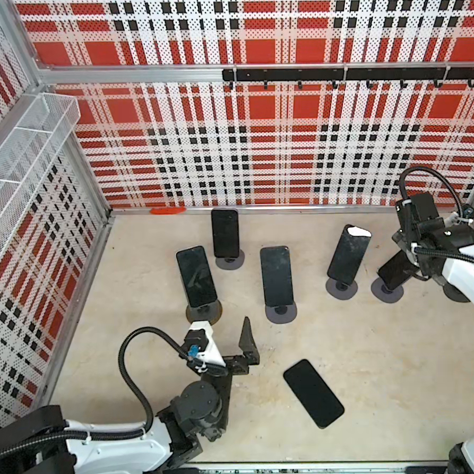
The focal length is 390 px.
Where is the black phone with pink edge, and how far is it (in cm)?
(351, 249), 97.0 cm
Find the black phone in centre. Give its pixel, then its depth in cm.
(277, 279), 93.8 cm
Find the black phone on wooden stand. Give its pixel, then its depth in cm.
(199, 287), 92.5 cm
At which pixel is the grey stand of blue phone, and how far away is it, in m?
(381, 292), 1.034 m
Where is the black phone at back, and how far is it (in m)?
(225, 223), 1.011 m
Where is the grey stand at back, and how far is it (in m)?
(229, 263), 1.105 m
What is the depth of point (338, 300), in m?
1.03
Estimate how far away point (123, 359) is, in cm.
67.0
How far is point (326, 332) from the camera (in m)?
0.97
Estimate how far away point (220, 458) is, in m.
0.79
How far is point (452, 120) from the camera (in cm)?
103.4
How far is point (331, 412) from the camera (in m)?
0.84
